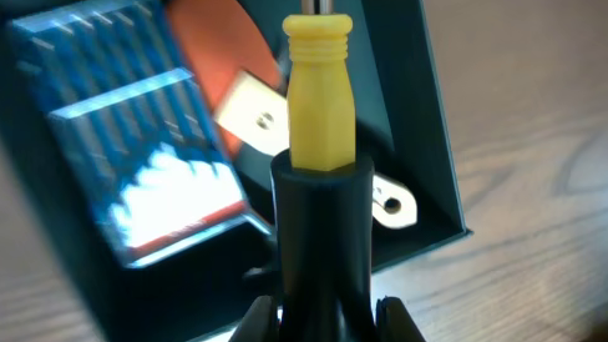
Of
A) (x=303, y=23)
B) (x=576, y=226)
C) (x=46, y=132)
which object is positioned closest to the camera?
(x=303, y=23)

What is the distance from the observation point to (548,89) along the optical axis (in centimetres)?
30.7

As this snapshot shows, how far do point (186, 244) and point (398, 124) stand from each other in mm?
151

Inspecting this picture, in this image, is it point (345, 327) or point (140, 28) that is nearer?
point (345, 327)

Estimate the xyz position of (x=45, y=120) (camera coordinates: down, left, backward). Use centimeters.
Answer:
(-2.5, 12.9, -21.2)

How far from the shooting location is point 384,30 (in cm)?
24.2

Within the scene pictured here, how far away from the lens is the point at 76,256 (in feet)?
0.653

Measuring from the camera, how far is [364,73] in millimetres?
272

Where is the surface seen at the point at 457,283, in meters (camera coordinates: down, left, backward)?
(0.093, -0.127, -0.322)

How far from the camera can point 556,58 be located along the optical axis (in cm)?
30.4

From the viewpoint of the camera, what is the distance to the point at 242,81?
0.225 metres

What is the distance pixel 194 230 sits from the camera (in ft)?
0.768

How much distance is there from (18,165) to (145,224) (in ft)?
0.220

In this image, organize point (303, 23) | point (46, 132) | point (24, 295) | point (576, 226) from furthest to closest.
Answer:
point (576, 226)
point (24, 295)
point (46, 132)
point (303, 23)

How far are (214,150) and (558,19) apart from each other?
27.7cm

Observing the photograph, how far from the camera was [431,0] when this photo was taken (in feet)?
0.905

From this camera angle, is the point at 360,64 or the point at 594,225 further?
the point at 594,225

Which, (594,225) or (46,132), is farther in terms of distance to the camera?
(594,225)

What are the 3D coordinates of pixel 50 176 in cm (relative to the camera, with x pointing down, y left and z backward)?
(0.3, 12.1, -20.2)

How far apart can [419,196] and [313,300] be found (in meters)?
0.188

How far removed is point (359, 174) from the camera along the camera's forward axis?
0.244 ft

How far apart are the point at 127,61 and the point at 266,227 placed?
0.119 meters

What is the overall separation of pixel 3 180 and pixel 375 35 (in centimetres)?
23.7
